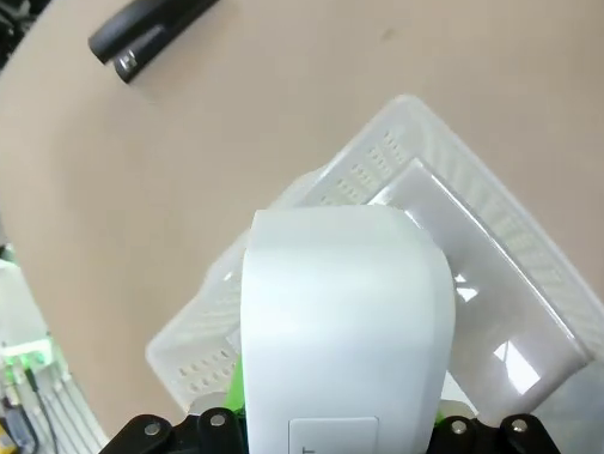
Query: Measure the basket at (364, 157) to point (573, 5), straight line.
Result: 20.9 centimetres
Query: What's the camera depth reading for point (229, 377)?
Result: 27.5 centimetres
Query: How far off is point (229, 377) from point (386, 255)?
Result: 22.0 centimetres
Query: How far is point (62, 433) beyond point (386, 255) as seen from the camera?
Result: 45.8 centimetres
